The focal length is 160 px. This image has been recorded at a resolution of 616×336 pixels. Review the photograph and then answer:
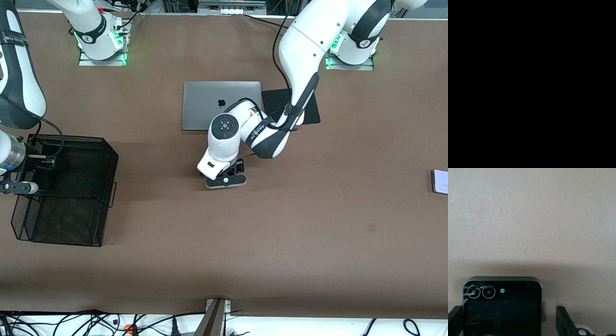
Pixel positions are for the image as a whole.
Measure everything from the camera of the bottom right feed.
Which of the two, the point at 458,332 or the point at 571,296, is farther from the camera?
the point at 571,296

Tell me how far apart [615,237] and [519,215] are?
98 mm

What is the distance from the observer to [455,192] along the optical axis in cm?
14.1

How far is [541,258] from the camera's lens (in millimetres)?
155

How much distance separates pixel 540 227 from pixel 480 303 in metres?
0.088

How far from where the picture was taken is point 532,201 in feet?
0.493

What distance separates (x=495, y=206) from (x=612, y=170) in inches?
4.71

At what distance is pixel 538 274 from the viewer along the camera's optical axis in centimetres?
15.5

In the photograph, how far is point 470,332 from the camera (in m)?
0.133

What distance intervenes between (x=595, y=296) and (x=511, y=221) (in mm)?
113

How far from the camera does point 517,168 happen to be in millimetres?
147

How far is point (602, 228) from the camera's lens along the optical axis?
160 mm

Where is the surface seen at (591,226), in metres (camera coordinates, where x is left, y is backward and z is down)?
(-0.059, -0.159, -0.025)

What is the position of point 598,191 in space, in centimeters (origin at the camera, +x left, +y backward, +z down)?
(-6.5, -15.7, -6.0)

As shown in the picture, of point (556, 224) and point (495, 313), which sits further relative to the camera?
point (556, 224)

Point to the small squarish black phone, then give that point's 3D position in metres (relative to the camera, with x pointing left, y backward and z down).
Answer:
[503,311], at (0.025, -0.135, 0.052)

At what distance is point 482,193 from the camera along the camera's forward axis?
14.4cm

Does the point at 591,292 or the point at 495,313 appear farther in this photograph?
the point at 591,292
